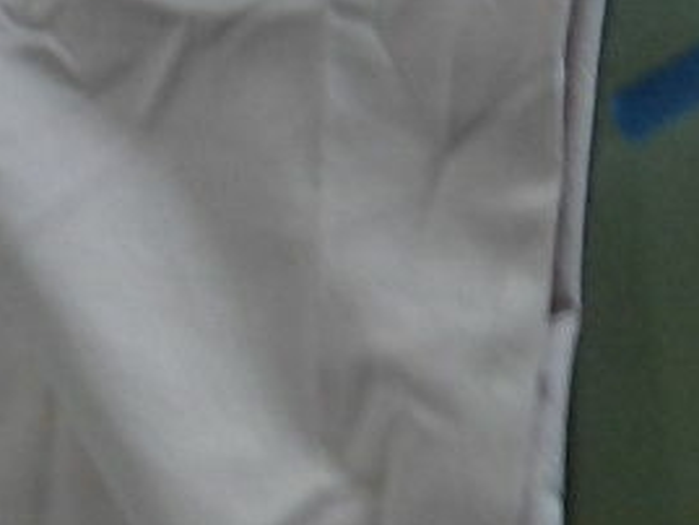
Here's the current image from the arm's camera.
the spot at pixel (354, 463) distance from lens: 0.223 m
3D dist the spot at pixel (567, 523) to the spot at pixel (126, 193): 0.108 m
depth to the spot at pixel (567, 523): 0.217 m
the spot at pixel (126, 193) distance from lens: 0.243 m
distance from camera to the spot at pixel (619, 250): 0.224 m
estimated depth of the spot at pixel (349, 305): 0.228 m
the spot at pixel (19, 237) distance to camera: 0.244 m
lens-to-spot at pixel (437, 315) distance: 0.225 m
